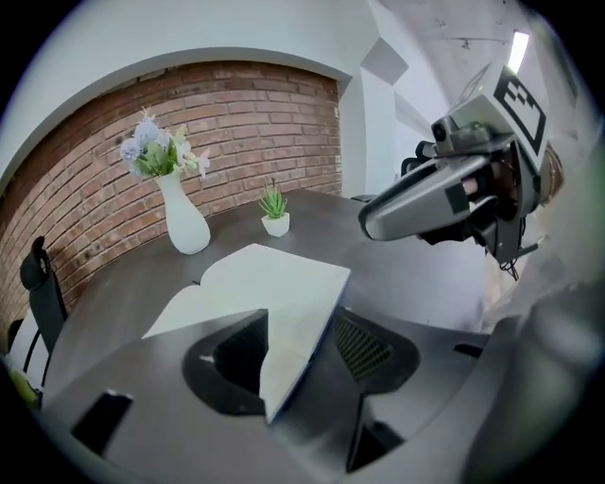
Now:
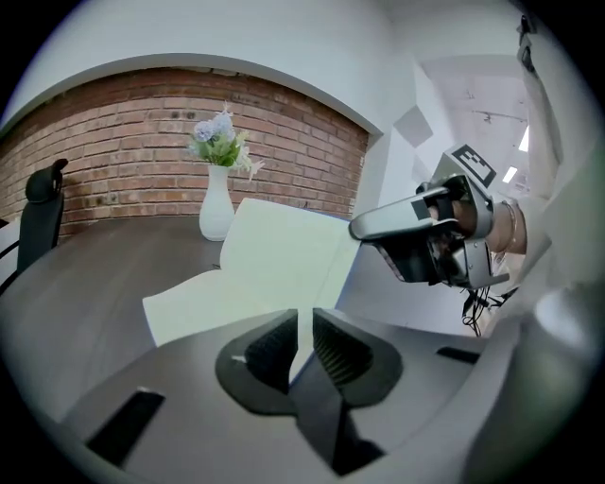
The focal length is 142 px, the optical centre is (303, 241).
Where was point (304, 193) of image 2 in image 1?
[281, 165]
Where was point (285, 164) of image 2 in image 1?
[249, 141]
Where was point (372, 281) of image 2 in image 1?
[374, 252]
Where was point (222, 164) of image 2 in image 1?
[167, 171]
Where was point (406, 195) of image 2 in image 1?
[395, 138]
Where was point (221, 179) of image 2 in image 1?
[174, 187]
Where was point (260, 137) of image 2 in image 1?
[212, 123]
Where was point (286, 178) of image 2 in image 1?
[256, 155]
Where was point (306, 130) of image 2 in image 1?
[262, 97]
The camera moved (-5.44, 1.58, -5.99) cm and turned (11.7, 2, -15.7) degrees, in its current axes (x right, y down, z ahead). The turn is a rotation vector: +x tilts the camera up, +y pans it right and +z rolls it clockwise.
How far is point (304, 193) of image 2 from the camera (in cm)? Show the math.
Match in image 1: (281, 165)
Lens distortion: small
Without the rotation = (281, 165) rotated by (-11.7, -2, 15.7) degrees = (294, 195)
Disparity in x = 294 - 304 = -10 px
Pixels from centre = 294 - 303 = -9 px
Depth = (focal length * move right - pixels from centre * move ahead) / disparity = (142 * (-5.44) - (-9) * (-5.99)) / (-10) = (-772.48 - 53.91) / (-10) = -826.39 / (-10) = 82.6 cm
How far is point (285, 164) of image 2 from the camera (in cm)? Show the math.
Match in image 1: (249, 141)
Lens distortion: too large to triangulate
Depth by eye ~ 69.1 cm
